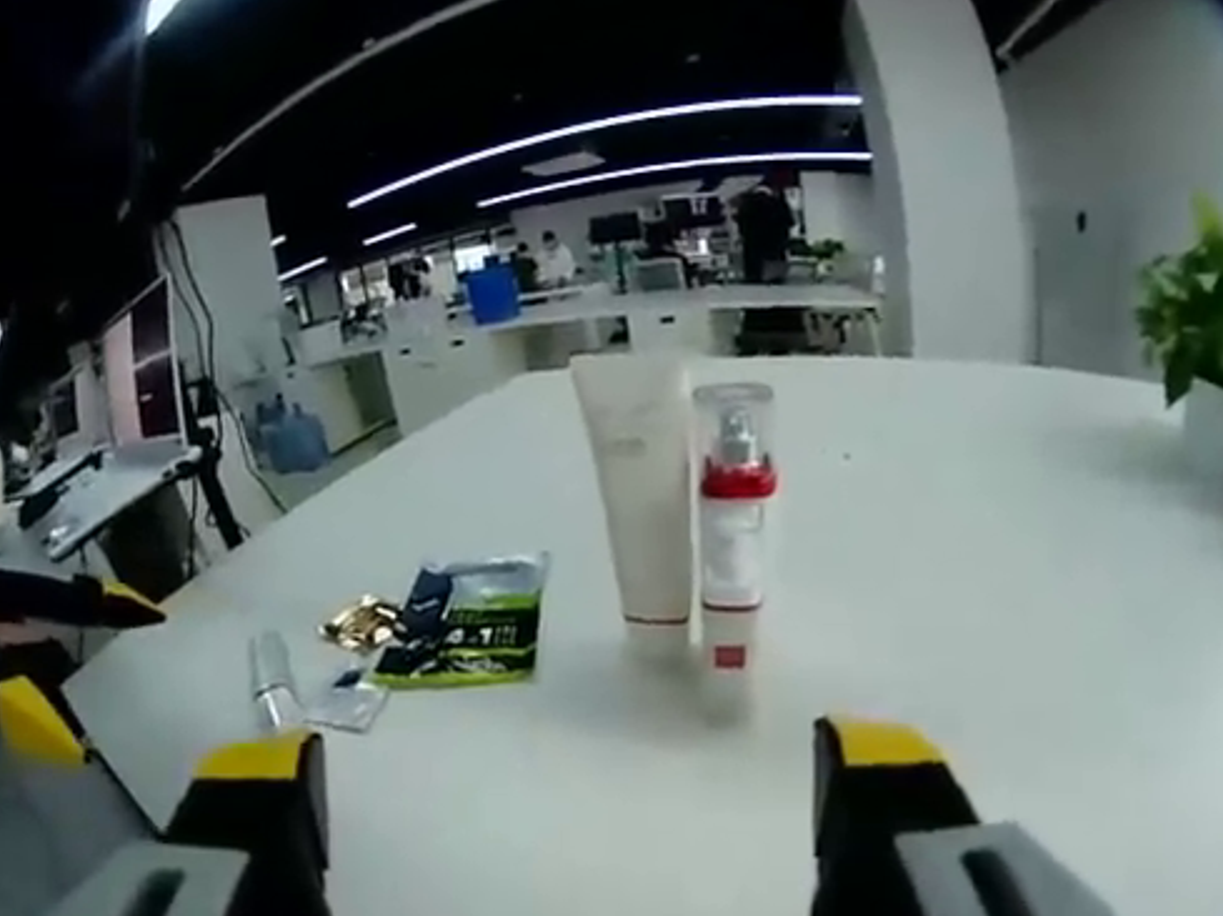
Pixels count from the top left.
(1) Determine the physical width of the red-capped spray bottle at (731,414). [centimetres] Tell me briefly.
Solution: 3.1 cm wide.
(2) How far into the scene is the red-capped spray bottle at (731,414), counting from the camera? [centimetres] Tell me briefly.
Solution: Somewhere near 23.4 cm.
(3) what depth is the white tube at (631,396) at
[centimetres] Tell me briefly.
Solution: That's 25.2 cm.
